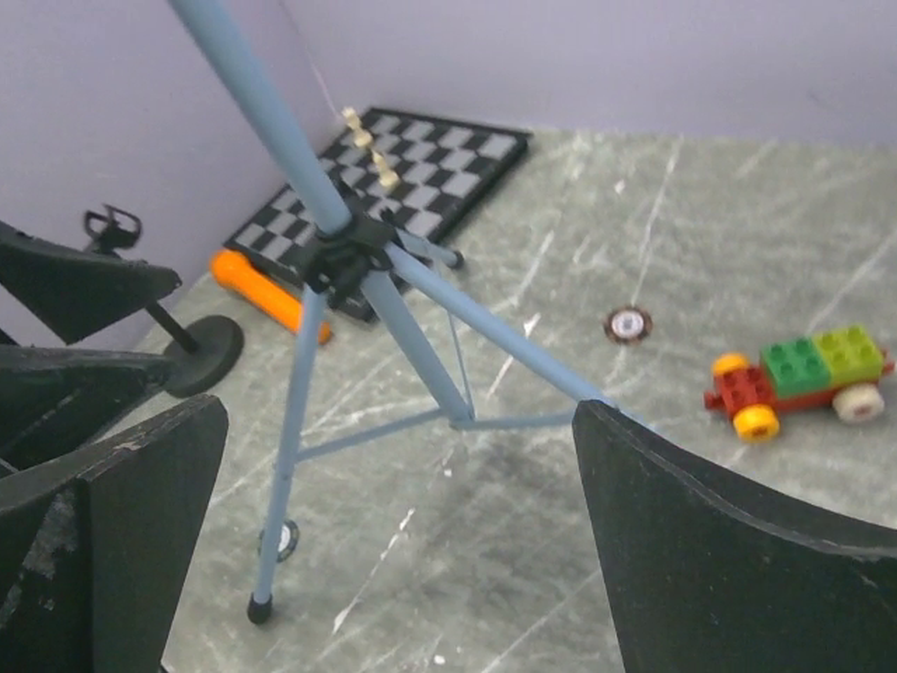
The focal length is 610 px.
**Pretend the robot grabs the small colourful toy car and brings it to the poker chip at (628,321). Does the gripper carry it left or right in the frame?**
left

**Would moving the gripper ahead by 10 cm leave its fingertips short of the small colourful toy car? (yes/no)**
yes

